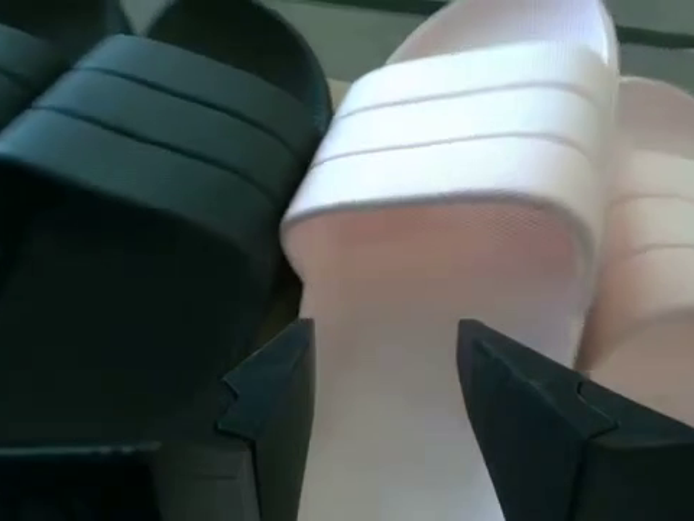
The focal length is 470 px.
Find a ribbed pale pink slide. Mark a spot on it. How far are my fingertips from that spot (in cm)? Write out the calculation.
Where the fingertips would meet: pixel (398, 341), depth ≈ 10.9 cm
Ribbed pale pink slide: pixel (444, 229), depth ≈ 12.8 cm
Forward = object depth − fingertip depth = 12.8 − 10.9 = 1.9 cm
Right of the fingertips ≈ 1.4 cm
Down from the fingertips ≈ -2.7 cm
Distance = √(forward² + right² + down²) = √(1.9² + 1.4² + (-2.7)²) = 3.6 cm
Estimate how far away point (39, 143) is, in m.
0.137
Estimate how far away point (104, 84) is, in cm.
15.3
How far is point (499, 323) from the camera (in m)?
0.136
